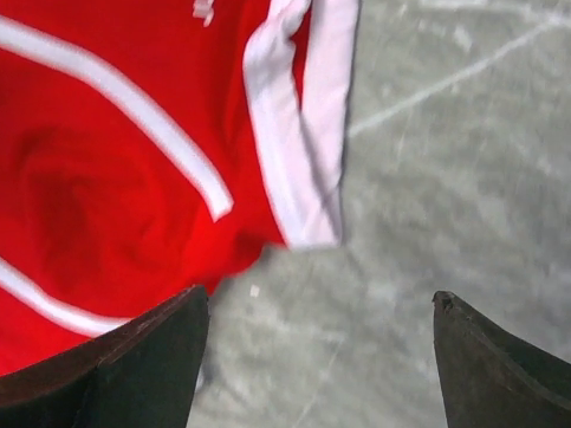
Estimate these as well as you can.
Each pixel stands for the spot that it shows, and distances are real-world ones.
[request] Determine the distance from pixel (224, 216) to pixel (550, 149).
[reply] As the crow flies, pixel (224, 216) to pixel (550, 149) is 0.132 m.
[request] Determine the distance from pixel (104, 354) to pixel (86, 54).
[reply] As the crow flies, pixel (104, 354) to pixel (86, 54) is 0.157 m.
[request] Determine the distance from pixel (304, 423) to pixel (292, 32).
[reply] As the crow flies, pixel (304, 423) to pixel (292, 32) is 0.177 m.
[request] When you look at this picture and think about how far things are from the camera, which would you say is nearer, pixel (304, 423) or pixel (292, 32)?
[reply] In this photo, of pixel (304, 423) and pixel (292, 32), the one closer to the camera is pixel (292, 32).
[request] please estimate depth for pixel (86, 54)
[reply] From the viewpoint of this photo, pixel (86, 54) is 0.217 m away.
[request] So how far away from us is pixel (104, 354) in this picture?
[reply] The camera is separated from pixel (104, 354) by 0.097 m.
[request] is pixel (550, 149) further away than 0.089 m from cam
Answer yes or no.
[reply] yes
